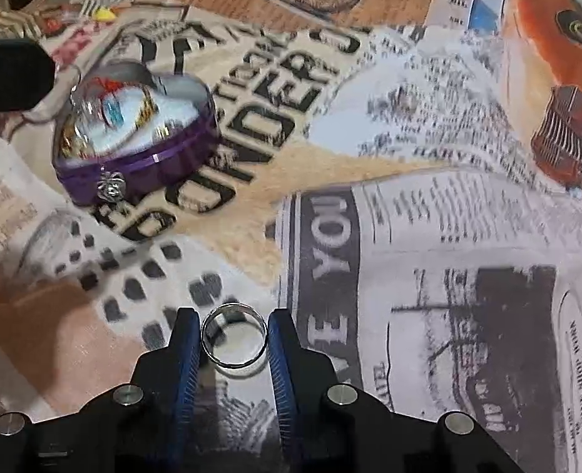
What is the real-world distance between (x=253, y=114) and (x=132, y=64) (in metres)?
0.090

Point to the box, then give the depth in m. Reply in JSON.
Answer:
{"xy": [134, 139], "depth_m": 0.204}

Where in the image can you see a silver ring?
(234, 336)

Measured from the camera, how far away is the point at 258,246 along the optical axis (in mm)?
151

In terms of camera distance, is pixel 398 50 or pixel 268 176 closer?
pixel 268 176

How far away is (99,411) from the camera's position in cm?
6.7

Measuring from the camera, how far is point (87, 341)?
122 millimetres

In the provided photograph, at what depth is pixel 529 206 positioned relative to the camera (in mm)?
191

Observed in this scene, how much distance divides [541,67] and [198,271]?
1.502 feet

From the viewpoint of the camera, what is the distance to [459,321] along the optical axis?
0.150 m

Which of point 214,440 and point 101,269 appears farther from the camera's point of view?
point 101,269

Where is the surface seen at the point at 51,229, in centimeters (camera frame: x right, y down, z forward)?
(-13.5, -0.3, 18.8)

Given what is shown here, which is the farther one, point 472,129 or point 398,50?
point 398,50

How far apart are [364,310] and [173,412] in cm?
9.2

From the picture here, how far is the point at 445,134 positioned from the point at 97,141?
0.692ft

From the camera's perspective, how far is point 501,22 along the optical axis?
456 millimetres

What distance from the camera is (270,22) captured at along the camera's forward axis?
1.346 feet

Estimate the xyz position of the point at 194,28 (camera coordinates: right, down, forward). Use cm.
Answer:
(-8.7, -20.2, 32.7)

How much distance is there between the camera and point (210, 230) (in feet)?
0.519
